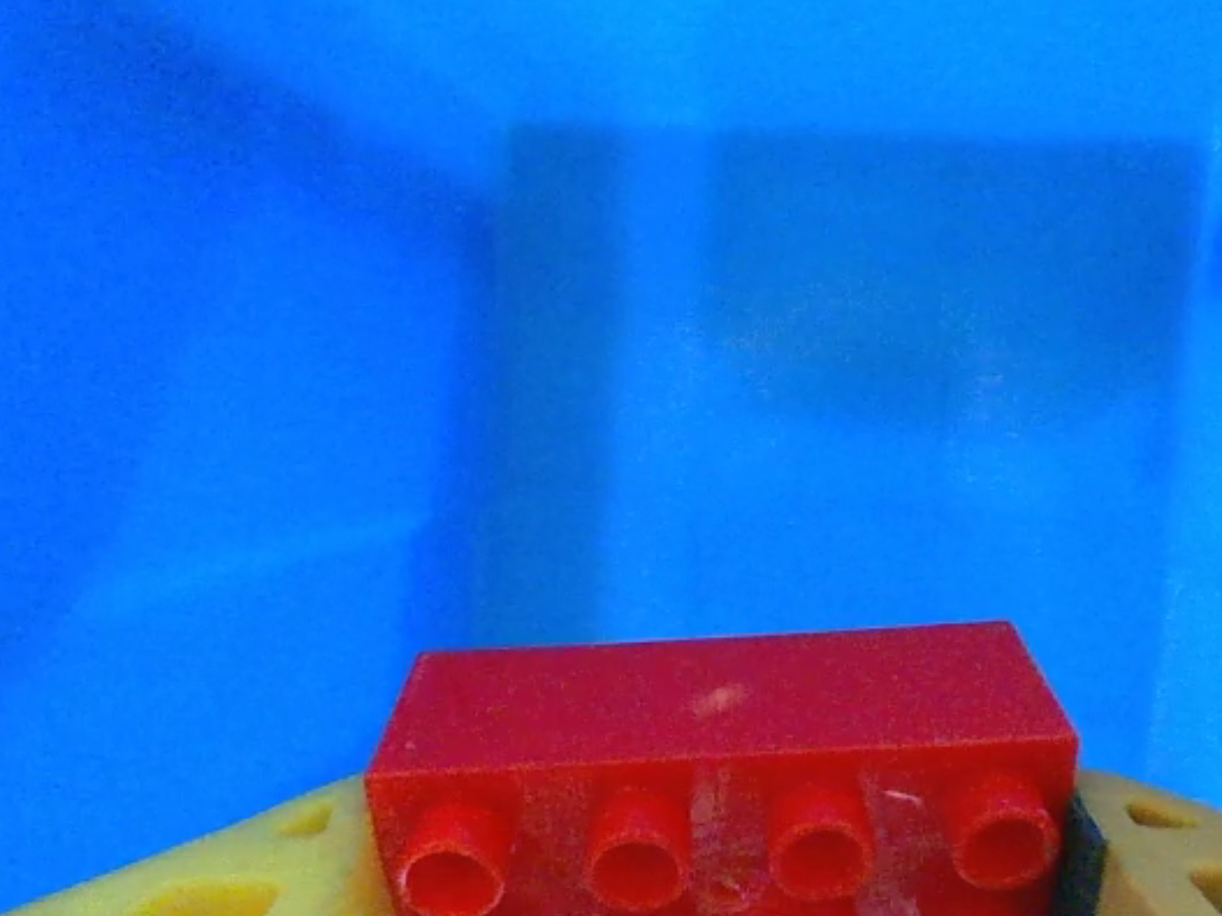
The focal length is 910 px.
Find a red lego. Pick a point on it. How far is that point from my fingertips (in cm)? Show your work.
Where the fingertips would meet: at (734, 831), depth ≈ 9.3 cm
Red lego: at (641, 831), depth ≈ 7.8 cm
Forward = object depth - fingertip depth = 7.8 - 9.3 = -1.5 cm
Right of the fingertips ≈ -0.8 cm
Down from the fingertips ≈ -0.6 cm
Total distance = √(forward² + right² + down²) = √((-1.5)² + (-0.8)² + (-0.6)²) = 1.8 cm
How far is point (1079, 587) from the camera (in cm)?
16.6
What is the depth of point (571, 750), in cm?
8.3
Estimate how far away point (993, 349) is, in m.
0.164
